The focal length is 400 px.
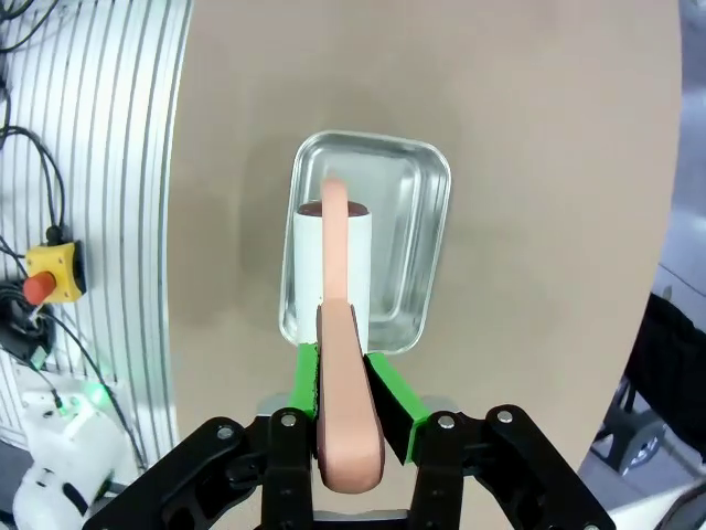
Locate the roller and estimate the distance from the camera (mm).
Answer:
(332, 248), 184 mm

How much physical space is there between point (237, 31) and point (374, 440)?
1.167ft

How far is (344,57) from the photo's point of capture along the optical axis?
1.079 ft

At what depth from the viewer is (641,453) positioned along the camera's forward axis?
123.5 cm

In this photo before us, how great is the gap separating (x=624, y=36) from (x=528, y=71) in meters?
0.170

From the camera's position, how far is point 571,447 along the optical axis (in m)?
0.501

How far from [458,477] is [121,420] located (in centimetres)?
65.7

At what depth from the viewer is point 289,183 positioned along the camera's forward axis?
35.6 centimetres

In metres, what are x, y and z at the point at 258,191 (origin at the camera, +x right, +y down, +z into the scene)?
(-0.088, -0.074, 0.354)

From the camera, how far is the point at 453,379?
43.5 cm

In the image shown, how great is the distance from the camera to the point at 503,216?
15.27 inches

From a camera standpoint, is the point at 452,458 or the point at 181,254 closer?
the point at 452,458

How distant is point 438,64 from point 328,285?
0.900 feet

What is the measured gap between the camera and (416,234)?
1.114 ft

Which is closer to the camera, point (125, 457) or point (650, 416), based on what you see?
point (125, 457)

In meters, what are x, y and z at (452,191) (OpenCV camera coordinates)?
(0.096, -0.079, 0.375)

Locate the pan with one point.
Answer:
(418, 253)

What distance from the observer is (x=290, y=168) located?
35.2 cm

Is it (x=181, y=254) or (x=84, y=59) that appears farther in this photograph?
(x=84, y=59)
